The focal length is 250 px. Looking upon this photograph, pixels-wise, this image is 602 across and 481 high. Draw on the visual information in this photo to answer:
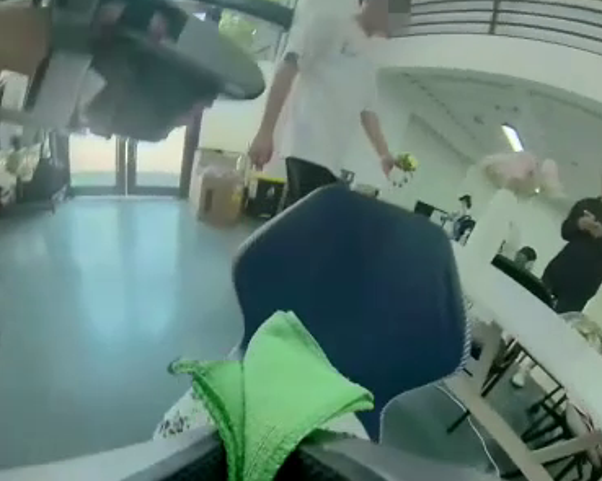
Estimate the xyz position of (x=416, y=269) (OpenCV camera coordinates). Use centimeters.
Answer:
(21.0, 4.6, 43.6)

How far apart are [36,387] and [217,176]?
7.530 feet

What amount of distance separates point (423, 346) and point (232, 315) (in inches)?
46.02

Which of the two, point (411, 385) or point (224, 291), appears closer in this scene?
point (411, 385)

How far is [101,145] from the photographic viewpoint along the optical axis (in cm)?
234.9

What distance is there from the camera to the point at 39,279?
0.992m

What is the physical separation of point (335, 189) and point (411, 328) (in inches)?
11.39

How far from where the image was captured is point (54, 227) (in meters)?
1.574

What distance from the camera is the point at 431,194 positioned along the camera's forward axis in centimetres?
535.2

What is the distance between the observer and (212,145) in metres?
3.050

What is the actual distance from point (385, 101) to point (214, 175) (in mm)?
2915

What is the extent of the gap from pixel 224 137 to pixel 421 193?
401.4cm

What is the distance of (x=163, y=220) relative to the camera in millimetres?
2312

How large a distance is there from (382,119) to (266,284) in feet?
13.667

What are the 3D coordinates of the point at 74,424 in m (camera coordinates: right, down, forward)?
(-0.766, 0.589, 0.457)

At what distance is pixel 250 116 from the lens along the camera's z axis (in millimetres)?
3162

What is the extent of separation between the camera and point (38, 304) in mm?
835

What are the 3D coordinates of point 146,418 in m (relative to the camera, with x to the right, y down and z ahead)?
(-0.551, 0.623, 0.616)

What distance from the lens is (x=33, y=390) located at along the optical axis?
468 mm

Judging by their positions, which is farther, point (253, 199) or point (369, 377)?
point (253, 199)

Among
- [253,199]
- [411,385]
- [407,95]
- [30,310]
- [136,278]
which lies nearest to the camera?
[411,385]

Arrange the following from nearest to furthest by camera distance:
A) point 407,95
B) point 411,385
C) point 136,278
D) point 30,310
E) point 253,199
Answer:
point 411,385, point 30,310, point 136,278, point 253,199, point 407,95

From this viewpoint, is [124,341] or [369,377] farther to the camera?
[124,341]
